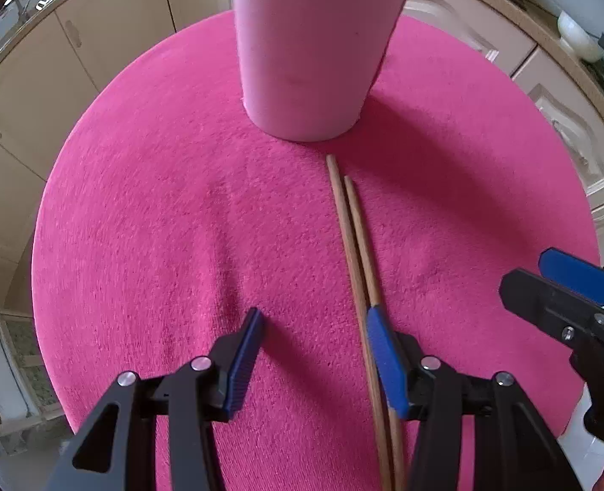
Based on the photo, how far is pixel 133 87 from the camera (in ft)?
0.52

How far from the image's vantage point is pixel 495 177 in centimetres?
15.3

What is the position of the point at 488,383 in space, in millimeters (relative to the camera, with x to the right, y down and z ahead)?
(63, 48, 64)

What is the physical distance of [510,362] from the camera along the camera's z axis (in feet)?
0.39

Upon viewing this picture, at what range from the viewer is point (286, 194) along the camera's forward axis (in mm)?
139

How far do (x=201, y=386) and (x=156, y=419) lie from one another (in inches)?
0.91

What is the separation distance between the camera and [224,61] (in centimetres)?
16.7

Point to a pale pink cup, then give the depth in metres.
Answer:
(312,47), 0.090 metres

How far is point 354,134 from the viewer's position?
0.15 metres

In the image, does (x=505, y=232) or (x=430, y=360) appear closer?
(x=430, y=360)

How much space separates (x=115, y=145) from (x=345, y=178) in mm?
163

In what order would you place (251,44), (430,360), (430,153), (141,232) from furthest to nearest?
1. (430,153)
2. (141,232)
3. (251,44)
4. (430,360)

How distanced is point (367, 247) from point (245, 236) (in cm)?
6.2

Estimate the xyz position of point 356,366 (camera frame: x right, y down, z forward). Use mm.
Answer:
(26, 60, 117)

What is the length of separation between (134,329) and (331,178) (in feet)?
0.45

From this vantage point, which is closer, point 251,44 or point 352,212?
point 251,44

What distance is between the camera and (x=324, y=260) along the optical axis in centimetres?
13.0

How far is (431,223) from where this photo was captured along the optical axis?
0.14 meters

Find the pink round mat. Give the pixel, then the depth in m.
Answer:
[162, 217], 0.131 m
